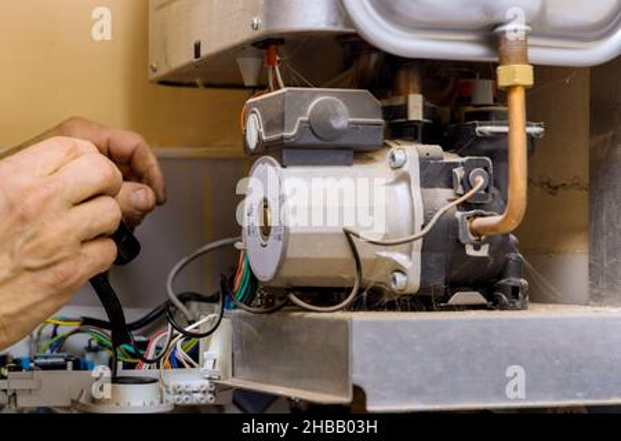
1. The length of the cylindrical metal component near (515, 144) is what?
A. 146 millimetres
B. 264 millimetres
A.
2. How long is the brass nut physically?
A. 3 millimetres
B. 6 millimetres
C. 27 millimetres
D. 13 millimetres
C.
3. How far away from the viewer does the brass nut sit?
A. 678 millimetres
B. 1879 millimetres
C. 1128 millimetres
C.
